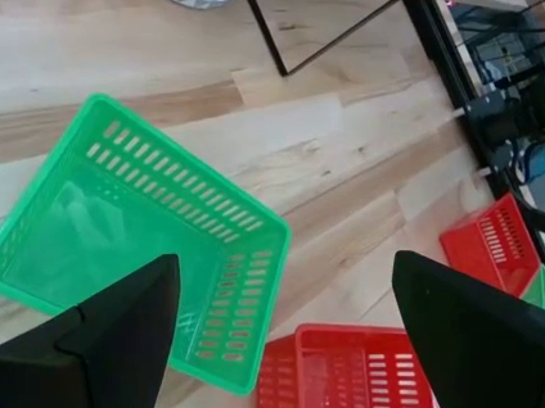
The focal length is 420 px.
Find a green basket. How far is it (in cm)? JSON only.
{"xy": [125, 202], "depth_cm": 27.8}
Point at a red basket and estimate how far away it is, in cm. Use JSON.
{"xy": [342, 379], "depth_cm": 35.4}
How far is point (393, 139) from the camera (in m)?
0.539
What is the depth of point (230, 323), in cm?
26.7
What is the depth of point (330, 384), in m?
0.346
